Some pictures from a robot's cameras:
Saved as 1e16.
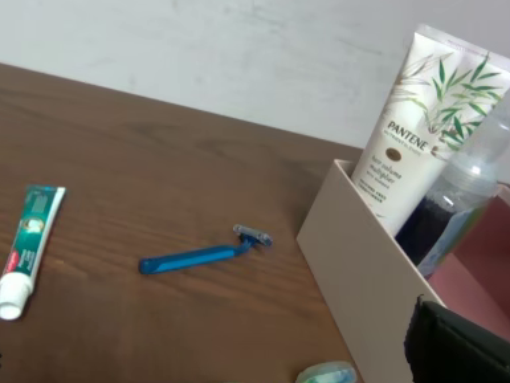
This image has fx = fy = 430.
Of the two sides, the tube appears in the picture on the right.
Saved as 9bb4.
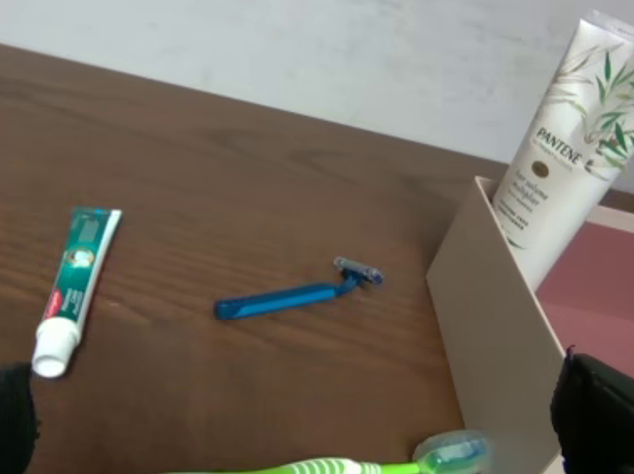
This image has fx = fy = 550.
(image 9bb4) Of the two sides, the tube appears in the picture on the right.
